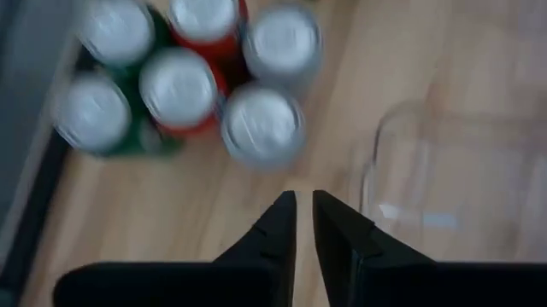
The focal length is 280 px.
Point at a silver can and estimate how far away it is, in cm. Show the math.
Location: (262, 119)
Endpoints: (224, 115), (305, 138)
Size in pixels = √((305 - 224)² + (138 - 115)²) = 84 px
Actual size ≈ 6.1 cm
Depth = focal length · actual size / size in pixels = 280 · 6.1 / 84 = 20.3 cm
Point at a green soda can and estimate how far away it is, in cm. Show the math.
Location: (103, 124)
Endpoints: (101, 155), (133, 91)
Size in pixels = √((133 - 101)² + (155 - 91)²) = 72 px
Actual size ≈ 5.3 cm
Depth = focal length · actual size / size in pixels = 280 · 5.3 / 72 = 20.6 cm
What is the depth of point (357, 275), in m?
0.06
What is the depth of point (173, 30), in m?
0.20
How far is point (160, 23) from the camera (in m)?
0.20
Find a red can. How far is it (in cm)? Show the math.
Location: (208, 21)
Endpoints: (173, 31), (244, 31)
Size in pixels = 244 - 173 = 71 px
Actual size ≈ 5.2 cm
Depth = focal length · actual size / size in pixels = 280 · 5.2 / 71 = 20.5 cm
